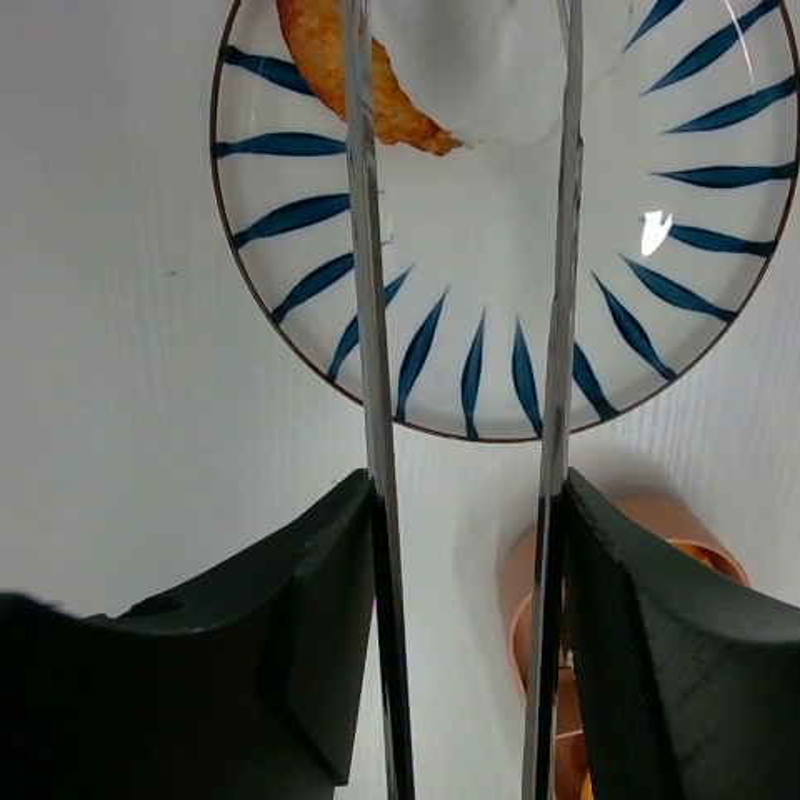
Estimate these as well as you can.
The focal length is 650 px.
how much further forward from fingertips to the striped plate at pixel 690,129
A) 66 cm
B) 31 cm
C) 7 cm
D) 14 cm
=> D) 14 cm
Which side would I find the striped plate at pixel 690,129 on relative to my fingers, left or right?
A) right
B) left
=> A) right
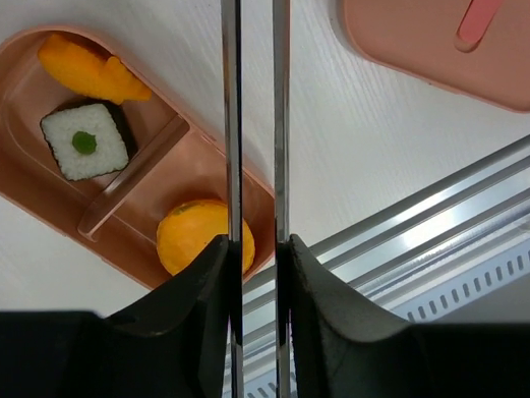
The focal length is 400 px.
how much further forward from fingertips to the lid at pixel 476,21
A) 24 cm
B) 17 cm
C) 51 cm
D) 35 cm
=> B) 17 cm
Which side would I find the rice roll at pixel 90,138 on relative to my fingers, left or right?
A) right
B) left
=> B) left
